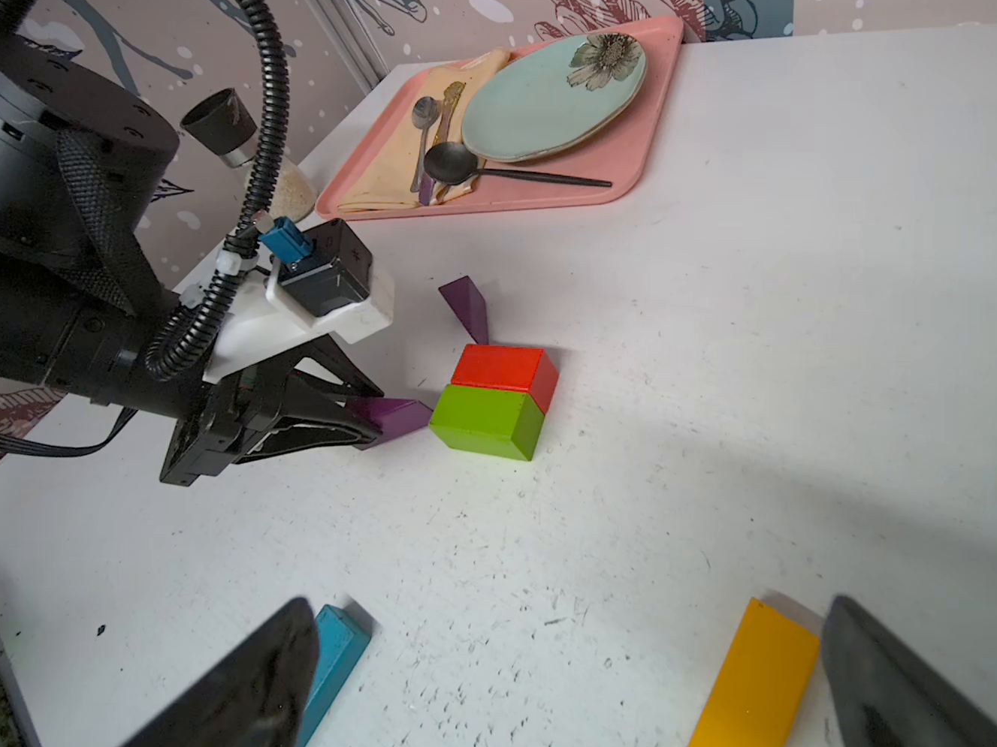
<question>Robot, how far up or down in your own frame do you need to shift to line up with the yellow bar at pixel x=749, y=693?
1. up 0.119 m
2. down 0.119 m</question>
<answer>2</answer>
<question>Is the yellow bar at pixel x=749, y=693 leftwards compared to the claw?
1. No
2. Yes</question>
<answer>1</answer>
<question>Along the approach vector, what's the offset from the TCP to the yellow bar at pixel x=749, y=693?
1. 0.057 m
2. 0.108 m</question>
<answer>1</answer>
